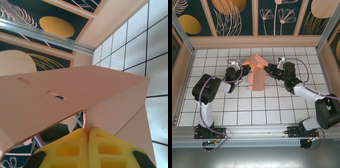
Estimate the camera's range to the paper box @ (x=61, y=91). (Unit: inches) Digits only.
4.3
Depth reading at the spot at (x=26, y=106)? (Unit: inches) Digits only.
3.2
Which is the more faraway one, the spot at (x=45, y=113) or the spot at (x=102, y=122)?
spot at (x=102, y=122)
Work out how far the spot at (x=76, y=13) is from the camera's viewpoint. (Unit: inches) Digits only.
22.8
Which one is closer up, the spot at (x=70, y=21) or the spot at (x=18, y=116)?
spot at (x=18, y=116)
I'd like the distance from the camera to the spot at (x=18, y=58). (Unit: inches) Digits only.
28.4
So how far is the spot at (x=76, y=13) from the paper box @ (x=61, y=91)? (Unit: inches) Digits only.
22.0
